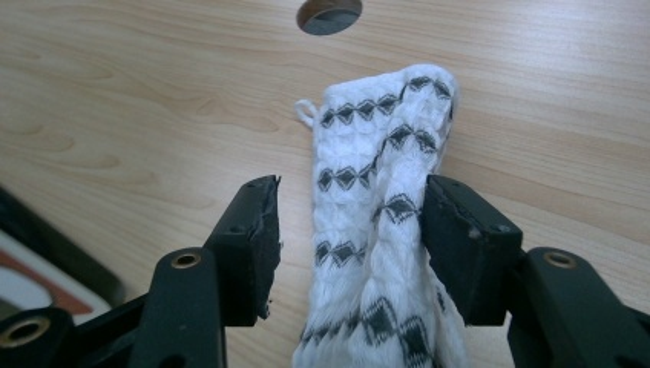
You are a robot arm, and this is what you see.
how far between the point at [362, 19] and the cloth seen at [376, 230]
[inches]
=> 7.3
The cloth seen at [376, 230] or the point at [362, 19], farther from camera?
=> point at [362, 19]
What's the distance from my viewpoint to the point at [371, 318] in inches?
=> 3.3
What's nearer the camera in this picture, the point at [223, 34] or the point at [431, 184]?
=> point at [431, 184]
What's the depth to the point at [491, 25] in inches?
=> 8.0
